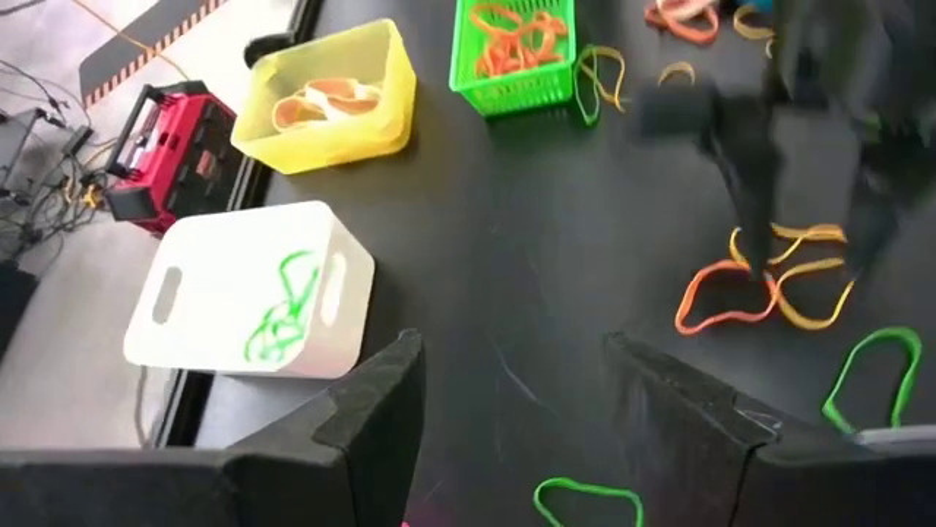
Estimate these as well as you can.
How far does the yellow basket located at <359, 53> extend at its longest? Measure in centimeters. Around 20 centimeters
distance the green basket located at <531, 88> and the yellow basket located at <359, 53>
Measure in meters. Around 0.21 meters
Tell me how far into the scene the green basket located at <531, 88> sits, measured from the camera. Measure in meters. Around 0.43 meters
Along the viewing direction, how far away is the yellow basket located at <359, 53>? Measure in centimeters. Around 52 centimeters
